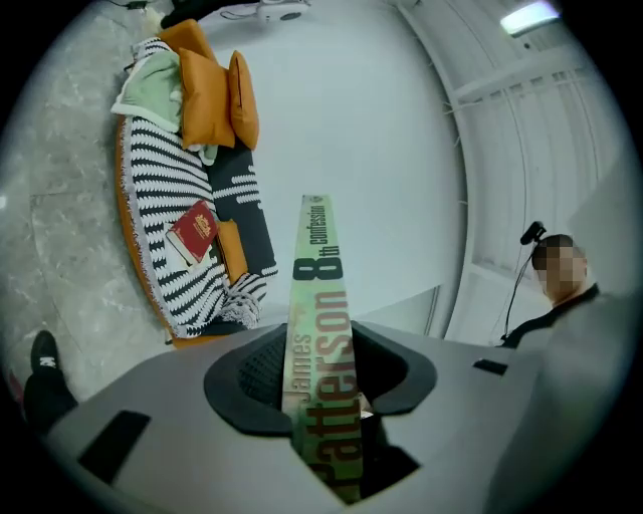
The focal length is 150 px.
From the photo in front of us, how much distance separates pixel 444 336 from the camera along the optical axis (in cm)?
184.8

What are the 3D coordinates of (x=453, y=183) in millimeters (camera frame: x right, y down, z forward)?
(1431, -733, 1212)

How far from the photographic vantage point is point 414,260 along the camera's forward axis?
1.361 meters

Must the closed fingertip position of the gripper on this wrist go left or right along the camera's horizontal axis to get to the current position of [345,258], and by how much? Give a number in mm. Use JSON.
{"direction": "right", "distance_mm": 209}

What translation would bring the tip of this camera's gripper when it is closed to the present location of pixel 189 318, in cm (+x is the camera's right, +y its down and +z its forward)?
(-52.7, 21.6, 36.3)

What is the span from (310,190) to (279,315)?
107.4cm

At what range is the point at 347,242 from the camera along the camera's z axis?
1.194 metres

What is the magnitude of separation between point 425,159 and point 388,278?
1191 mm

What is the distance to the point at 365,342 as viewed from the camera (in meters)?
0.086

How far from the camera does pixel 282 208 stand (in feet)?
3.433

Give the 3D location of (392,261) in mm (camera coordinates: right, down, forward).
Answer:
(679, 86, 1317)

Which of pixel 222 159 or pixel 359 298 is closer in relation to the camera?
pixel 222 159

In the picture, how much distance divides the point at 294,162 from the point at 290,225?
0.457 m

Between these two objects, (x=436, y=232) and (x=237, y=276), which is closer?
(x=237, y=276)

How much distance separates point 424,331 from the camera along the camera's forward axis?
1837mm

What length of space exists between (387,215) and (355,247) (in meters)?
0.388

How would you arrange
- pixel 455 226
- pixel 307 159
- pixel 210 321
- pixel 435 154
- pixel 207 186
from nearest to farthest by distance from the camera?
1. pixel 210 321
2. pixel 207 186
3. pixel 307 159
4. pixel 435 154
5. pixel 455 226

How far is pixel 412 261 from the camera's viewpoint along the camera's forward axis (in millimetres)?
1360

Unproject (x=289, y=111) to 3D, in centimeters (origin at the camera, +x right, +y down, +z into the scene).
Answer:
(-20.9, -102.9, 86.6)

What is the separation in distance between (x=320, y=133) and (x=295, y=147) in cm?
21.8

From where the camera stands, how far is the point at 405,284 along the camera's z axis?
56.05 inches

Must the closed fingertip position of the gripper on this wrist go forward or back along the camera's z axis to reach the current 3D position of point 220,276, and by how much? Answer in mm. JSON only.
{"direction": "forward", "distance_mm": 639}

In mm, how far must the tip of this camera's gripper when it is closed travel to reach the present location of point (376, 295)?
1446

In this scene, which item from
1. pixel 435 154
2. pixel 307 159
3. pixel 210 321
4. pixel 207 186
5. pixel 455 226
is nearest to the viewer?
pixel 210 321

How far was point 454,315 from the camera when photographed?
1.637 m

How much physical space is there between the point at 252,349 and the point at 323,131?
128.9 cm

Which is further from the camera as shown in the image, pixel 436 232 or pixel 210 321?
pixel 436 232
